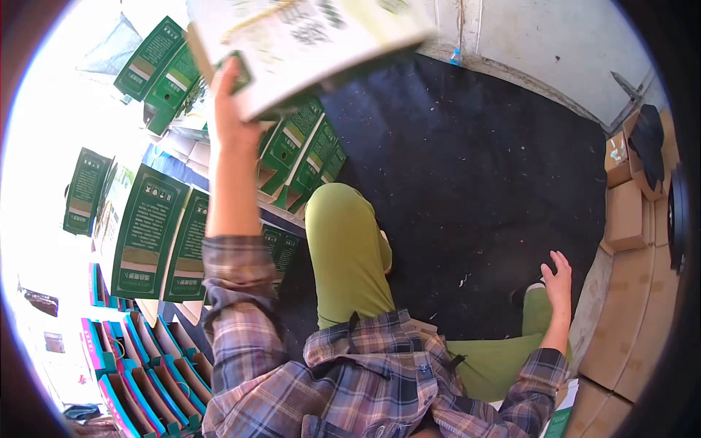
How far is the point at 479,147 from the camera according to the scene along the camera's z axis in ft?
2.45

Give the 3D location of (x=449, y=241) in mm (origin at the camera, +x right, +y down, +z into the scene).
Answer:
(367, 84, 718)

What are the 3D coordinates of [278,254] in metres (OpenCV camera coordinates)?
(-0.227, 0.125, 0.743)

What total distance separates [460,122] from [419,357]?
2.872 ft

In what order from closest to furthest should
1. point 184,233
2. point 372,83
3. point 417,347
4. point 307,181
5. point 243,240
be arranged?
point 243,240
point 417,347
point 184,233
point 307,181
point 372,83

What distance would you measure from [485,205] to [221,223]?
0.81 metres

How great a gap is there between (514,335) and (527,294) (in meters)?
0.18

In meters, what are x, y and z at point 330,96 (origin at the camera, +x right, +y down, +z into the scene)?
(-0.073, -0.626, 1.037)

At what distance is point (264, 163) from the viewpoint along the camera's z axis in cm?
53.0

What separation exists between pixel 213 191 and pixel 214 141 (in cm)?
6.2

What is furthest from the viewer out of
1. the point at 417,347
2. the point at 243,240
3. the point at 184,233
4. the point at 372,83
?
the point at 372,83

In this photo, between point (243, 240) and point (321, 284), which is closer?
point (243, 240)

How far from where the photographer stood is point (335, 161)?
0.83m

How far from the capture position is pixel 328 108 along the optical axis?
102.6 centimetres

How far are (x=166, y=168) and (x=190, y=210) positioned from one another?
166.3cm

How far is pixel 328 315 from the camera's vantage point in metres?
0.43

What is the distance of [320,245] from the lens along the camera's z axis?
1.356ft

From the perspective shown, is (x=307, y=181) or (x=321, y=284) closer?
(x=321, y=284)

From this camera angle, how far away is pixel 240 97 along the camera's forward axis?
0.21 m

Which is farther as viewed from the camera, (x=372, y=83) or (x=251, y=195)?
(x=372, y=83)

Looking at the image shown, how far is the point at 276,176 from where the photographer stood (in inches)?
23.44

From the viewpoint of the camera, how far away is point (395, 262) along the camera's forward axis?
2.500 feet

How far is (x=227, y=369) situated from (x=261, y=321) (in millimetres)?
75
